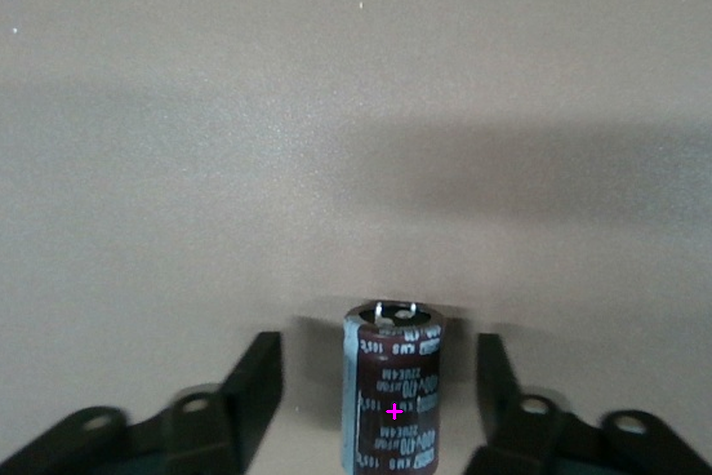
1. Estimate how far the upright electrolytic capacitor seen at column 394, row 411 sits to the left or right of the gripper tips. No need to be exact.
right 6 millimeters
